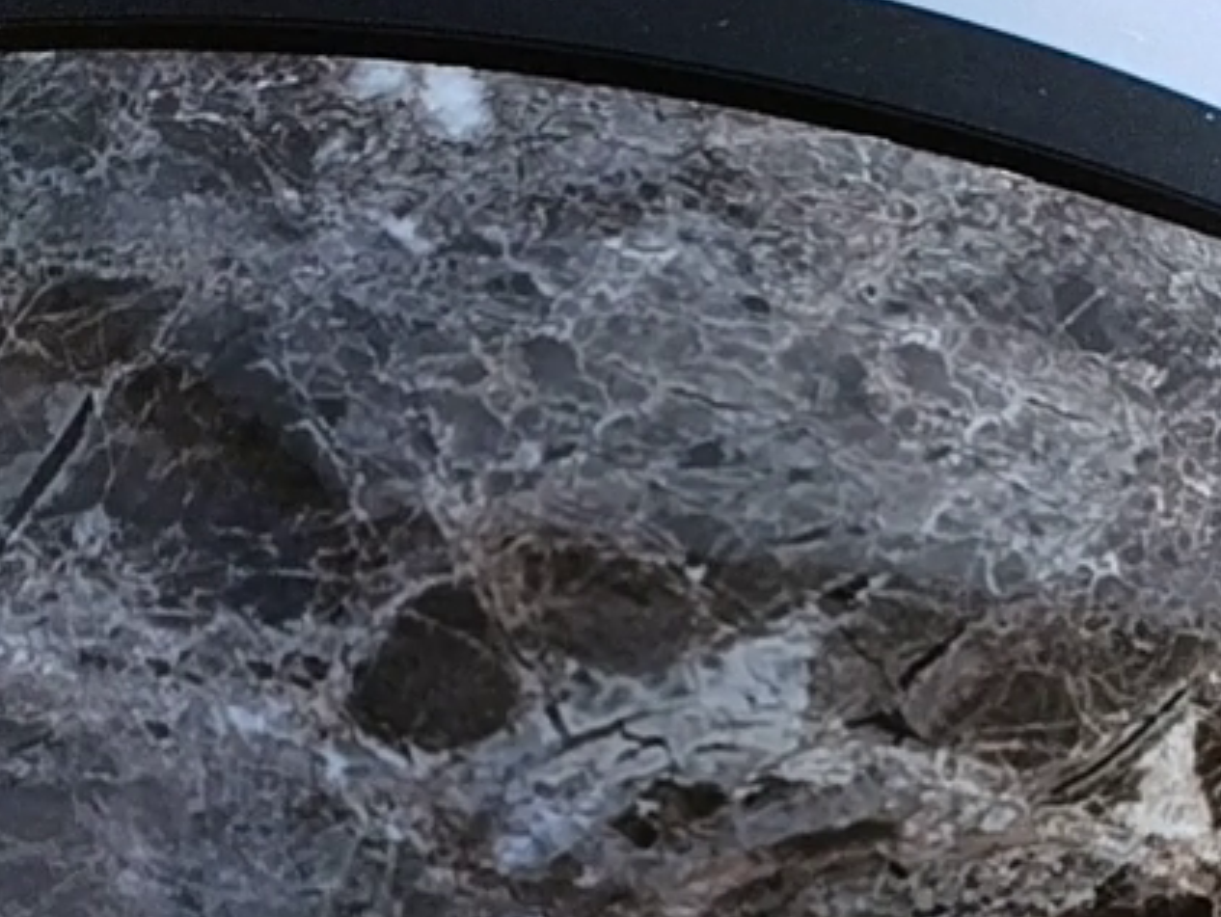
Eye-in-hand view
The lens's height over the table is 4 inches.
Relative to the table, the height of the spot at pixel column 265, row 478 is 0 inches.
